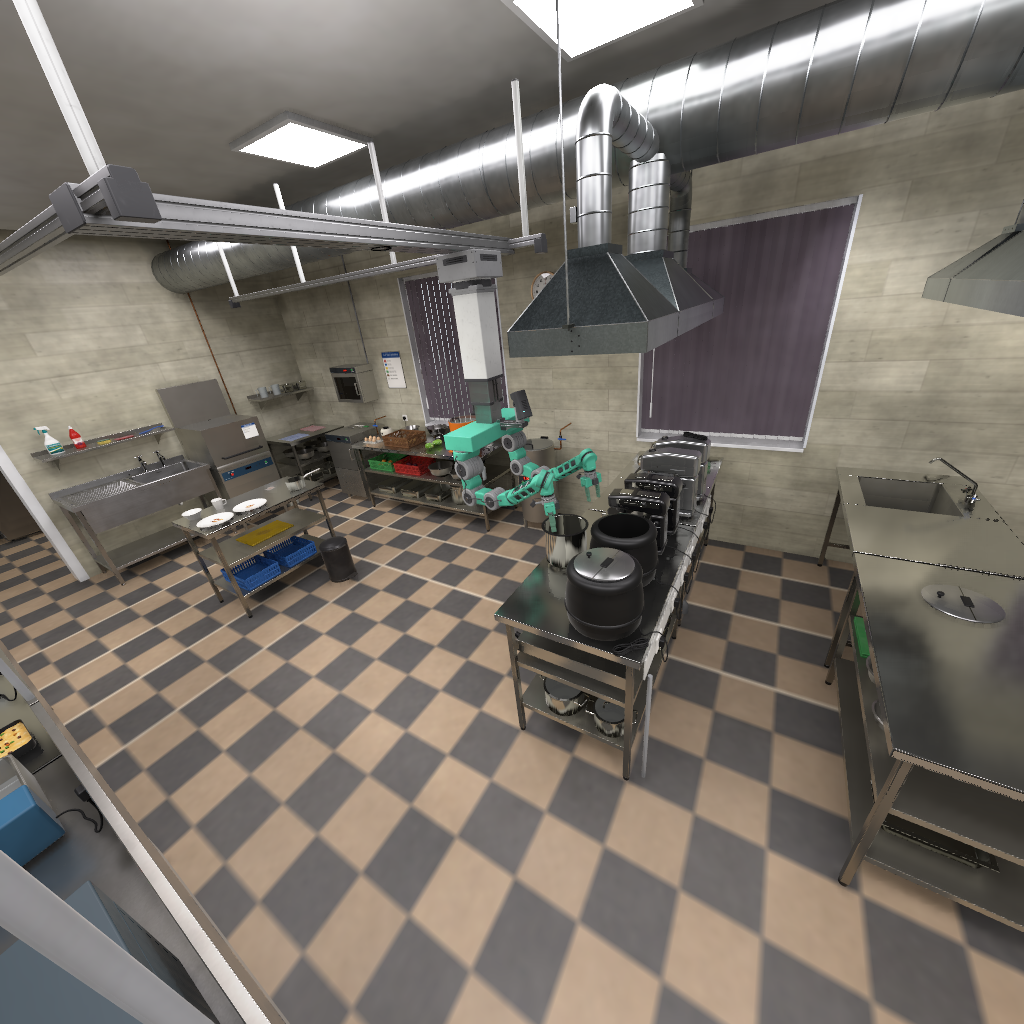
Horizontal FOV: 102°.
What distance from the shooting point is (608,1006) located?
140.7 cm

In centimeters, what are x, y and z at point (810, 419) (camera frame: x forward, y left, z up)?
(310.7, -224.7, 69.6)

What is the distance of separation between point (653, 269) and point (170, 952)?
112.43 inches

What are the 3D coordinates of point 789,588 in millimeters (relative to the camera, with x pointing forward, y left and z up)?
(3192, -2146, -592)

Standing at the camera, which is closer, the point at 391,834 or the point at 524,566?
the point at 391,834

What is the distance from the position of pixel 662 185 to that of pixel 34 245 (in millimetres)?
2319

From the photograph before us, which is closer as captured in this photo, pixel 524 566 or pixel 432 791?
pixel 432 791

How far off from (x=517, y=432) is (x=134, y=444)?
4.715 metres

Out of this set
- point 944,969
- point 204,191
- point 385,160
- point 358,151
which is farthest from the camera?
point 204,191

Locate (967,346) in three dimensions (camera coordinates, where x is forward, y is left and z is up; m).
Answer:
(2.541, -2.804, 1.019)

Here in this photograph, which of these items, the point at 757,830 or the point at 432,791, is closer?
the point at 757,830

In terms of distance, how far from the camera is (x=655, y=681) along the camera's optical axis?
2.556 m

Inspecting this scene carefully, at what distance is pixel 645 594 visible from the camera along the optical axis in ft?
6.560

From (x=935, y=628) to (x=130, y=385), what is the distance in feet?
22.125

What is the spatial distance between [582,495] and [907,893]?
3.384 meters

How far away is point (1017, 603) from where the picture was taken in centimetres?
171.4

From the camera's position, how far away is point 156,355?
4633mm

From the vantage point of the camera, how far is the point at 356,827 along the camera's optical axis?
1.985m

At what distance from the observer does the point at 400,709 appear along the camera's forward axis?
255.9cm

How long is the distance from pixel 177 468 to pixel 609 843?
18.695 feet

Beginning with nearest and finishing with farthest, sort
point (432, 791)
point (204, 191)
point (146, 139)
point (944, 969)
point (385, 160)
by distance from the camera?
point (944, 969), point (432, 791), point (146, 139), point (385, 160), point (204, 191)

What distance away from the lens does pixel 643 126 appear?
5.536ft

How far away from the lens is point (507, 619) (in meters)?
1.946
